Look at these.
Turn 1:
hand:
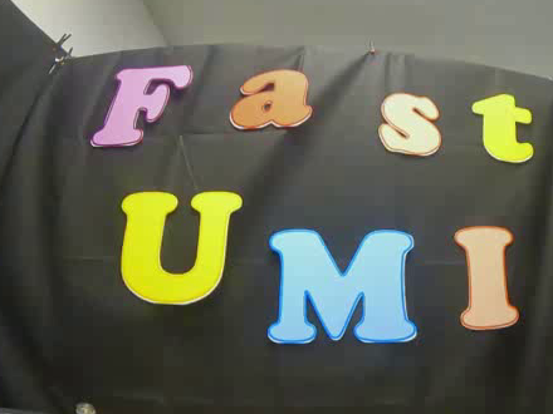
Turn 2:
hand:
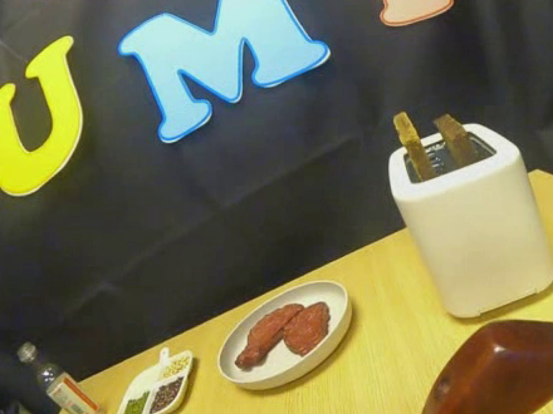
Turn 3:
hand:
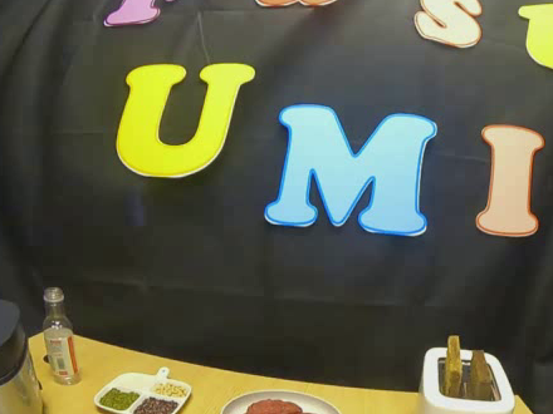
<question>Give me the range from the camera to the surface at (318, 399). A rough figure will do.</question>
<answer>Maybe 0.6m.</answer>
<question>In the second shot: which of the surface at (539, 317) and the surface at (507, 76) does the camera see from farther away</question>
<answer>The surface at (507, 76) is farther.</answer>
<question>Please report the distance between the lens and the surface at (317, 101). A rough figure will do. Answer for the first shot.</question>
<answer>Its depth is about 1.3m.</answer>
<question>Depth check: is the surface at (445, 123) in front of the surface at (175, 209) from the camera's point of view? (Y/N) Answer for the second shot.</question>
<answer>Y</answer>
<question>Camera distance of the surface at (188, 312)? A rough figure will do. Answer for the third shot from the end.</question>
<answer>I'd estimate 1.0m.</answer>
